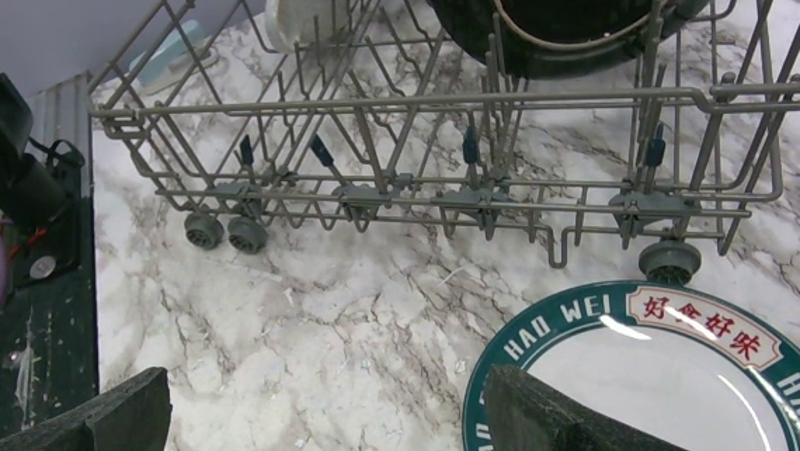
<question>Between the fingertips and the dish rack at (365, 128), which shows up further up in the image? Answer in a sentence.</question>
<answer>In the image, the dish rack at (365, 128) appears further up.</answer>
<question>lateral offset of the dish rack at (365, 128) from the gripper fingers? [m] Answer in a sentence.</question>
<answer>Measured sideways from the fingers, the position of the dish rack at (365, 128) is 0.017 m to the right.</answer>
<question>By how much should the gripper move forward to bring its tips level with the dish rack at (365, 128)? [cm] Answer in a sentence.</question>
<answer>The gripper's remaining advance to be level with the dish rack at (365, 128) is 21.4 cm.</answer>
